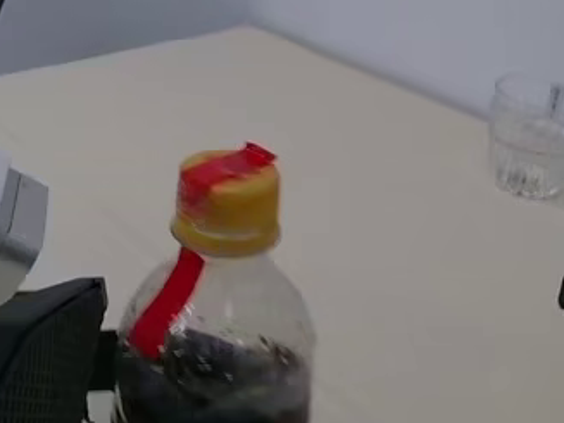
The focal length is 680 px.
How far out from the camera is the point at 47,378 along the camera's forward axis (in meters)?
0.078

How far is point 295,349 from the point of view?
0.208 m

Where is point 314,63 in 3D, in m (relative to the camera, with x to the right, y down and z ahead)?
(0.036, -0.166, 0.770)

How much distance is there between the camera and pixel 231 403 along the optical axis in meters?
0.195

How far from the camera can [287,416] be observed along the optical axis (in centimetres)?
20.7

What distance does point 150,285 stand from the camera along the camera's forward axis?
8.13 inches

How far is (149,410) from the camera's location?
19.5cm

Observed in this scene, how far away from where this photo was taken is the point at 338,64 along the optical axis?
2.514 feet

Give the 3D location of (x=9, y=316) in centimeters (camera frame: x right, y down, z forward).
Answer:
(-3.2, 1.2, 7.9)

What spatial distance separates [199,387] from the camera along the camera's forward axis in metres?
0.193

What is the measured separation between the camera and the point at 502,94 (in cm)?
54.4

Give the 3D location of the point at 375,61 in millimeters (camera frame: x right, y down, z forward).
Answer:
(100, -162, 739)

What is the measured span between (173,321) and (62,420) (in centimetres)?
11.1
